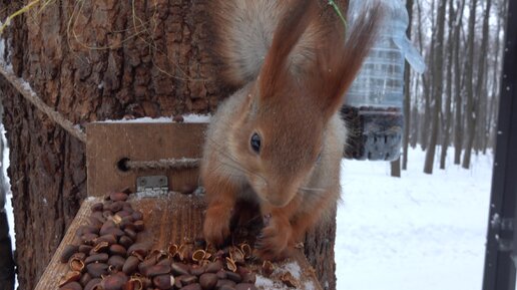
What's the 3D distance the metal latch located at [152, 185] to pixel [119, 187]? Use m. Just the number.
0.027
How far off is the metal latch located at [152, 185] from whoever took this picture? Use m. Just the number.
0.674
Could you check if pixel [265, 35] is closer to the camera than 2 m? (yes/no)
yes
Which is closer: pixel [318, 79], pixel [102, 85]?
pixel [318, 79]
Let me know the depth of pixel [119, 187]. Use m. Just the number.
0.666
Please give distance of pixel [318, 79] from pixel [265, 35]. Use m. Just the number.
0.101
